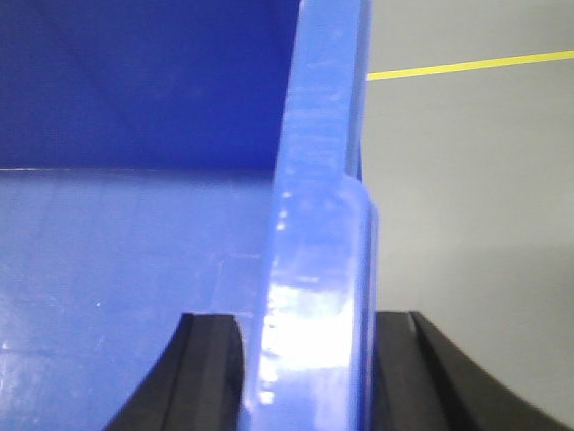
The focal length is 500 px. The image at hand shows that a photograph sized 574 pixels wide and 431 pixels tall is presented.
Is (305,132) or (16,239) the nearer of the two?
(305,132)

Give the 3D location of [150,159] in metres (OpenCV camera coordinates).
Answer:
(-0.085, -0.035, 0.311)

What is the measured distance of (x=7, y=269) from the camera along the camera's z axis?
1.233 feet

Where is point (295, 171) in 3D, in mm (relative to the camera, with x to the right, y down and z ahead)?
(2, -9, 107)

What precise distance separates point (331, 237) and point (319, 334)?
19 millimetres

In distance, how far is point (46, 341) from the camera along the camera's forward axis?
301mm

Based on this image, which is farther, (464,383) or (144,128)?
(144,128)

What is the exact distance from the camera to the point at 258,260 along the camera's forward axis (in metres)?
0.32

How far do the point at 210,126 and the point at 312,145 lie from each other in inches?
6.33

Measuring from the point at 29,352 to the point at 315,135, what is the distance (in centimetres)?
27.0

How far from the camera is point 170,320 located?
284mm

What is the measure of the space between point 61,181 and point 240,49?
271 mm

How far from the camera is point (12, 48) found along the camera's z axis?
0.811 ft

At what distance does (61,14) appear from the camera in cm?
23.4

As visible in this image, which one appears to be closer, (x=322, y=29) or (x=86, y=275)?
(x=322, y=29)

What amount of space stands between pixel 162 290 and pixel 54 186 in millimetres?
181

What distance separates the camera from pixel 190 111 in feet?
0.81

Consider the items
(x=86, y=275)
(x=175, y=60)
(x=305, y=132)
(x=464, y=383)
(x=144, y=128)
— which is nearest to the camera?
(x=464, y=383)

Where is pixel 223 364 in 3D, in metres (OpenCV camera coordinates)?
(-0.011, 0.027, 0.090)

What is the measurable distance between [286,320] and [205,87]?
17.1 centimetres

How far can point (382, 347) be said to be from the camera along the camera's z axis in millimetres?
95

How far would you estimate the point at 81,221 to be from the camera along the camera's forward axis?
1.232 ft

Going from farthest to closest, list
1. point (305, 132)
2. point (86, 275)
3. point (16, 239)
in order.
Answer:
point (16, 239) > point (86, 275) > point (305, 132)
